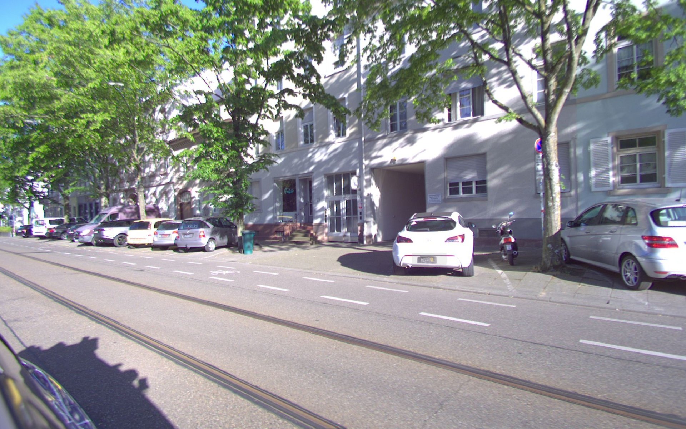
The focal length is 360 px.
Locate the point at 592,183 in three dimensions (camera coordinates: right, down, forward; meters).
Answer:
(7.92, -0.89, 11.09)

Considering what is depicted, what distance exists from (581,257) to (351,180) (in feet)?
35.7

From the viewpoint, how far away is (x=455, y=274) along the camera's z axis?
334 inches

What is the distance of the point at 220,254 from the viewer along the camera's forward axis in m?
15.7

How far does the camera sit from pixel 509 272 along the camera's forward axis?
816 centimetres

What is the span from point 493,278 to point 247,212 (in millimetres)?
9992

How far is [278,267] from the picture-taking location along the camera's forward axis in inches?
446

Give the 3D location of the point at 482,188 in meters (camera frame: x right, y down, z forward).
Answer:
(5.51, -0.91, 13.60)

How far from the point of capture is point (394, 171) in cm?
1794

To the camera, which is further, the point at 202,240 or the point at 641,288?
the point at 202,240

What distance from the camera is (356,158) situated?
1706 centimetres

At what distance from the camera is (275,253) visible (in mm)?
15189

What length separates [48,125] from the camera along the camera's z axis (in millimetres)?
26632

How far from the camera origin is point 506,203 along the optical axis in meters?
12.8

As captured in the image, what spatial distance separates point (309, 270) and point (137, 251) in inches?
540

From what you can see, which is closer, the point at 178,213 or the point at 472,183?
the point at 472,183

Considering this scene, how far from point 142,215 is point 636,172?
23861 millimetres

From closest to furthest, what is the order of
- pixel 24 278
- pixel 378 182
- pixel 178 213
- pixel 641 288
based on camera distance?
pixel 641 288
pixel 24 278
pixel 378 182
pixel 178 213

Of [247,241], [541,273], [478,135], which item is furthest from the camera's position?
[247,241]

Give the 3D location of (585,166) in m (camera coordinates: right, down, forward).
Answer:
(7.81, -1.44, 11.23)

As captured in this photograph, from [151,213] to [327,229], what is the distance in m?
14.9

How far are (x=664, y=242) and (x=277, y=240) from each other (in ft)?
57.0

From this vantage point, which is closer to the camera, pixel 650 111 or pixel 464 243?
pixel 464 243
